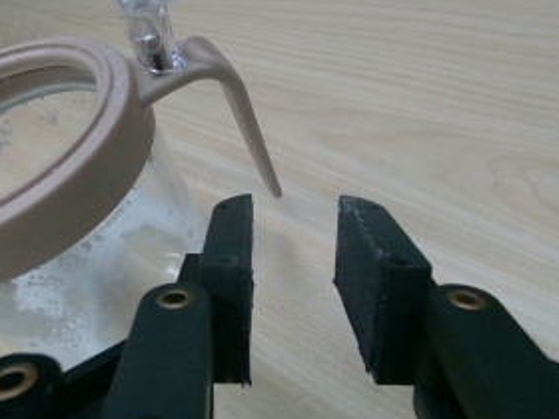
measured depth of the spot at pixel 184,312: 7 cm
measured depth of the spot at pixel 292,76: 25 cm
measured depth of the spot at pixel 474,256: 16 cm
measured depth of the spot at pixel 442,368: 7 cm
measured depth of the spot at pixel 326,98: 23 cm
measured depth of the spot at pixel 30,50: 11 cm
